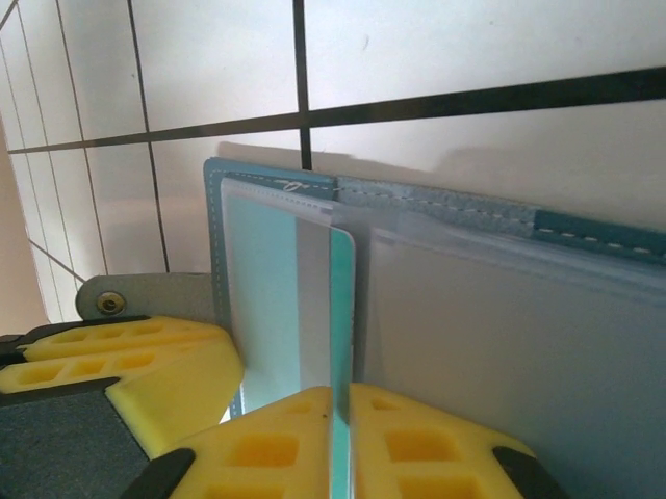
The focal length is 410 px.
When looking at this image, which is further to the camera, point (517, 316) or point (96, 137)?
point (96, 137)

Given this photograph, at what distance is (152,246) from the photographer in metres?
0.192

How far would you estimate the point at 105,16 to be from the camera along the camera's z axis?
17.6 cm

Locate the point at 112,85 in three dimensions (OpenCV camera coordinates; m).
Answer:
(-0.101, -0.077, 0.187)

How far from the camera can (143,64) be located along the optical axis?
160mm

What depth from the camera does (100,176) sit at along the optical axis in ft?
0.748

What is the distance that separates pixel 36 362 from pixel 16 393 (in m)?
0.019

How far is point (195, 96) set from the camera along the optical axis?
0.445 feet

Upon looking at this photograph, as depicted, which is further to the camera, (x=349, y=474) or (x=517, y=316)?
(x=349, y=474)

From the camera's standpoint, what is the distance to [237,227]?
0.119 metres

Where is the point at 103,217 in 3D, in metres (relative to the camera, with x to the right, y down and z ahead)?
(-0.135, -0.021, 0.241)

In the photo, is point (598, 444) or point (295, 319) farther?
point (295, 319)

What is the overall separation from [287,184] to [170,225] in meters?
0.091

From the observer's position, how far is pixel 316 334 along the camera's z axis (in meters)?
0.101

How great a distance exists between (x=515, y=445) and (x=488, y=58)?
0.207 ft

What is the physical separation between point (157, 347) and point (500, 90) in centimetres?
11.3

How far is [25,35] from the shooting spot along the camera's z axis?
285 mm

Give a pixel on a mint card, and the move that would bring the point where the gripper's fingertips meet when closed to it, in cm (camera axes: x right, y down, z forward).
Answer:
(273, 301), offset (-1.8, -2.1, 2.1)
